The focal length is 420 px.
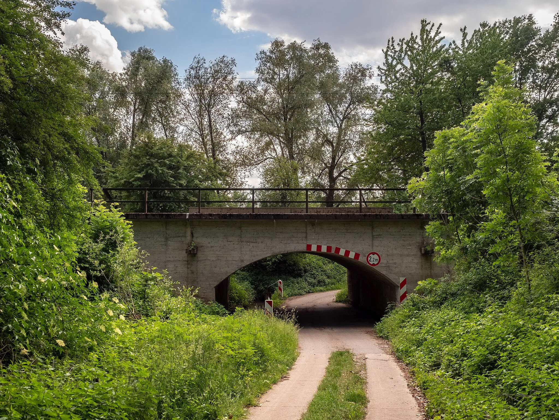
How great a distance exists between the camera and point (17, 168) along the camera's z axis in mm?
6363

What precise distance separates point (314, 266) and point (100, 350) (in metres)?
28.4

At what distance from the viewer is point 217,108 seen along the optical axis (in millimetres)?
31406

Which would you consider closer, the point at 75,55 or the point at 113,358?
the point at 113,358

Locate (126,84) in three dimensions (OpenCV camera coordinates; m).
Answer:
(-11.37, -9.34, 31.03)

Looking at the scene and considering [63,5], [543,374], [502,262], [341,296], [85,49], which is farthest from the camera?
[341,296]

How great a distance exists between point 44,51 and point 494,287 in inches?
423

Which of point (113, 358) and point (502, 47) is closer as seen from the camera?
point (113, 358)

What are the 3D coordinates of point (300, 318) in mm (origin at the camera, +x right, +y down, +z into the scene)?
(940, 4807, 18547)

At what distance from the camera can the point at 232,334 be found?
839 cm

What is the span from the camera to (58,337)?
231 inches

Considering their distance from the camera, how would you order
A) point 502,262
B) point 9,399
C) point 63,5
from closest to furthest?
point 9,399
point 63,5
point 502,262

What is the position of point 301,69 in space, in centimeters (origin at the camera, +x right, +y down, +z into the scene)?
(158, -1023, 3041)

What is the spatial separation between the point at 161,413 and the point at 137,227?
10967 mm

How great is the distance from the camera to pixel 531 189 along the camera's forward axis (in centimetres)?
830

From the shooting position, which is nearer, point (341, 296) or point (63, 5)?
point (63, 5)

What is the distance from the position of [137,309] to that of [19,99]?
18.0ft

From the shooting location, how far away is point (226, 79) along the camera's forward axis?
31531mm

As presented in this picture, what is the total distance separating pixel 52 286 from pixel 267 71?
2731cm

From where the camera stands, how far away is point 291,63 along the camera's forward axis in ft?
100

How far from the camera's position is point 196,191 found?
22.5 m

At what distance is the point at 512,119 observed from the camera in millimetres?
8570

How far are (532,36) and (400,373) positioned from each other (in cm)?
2665
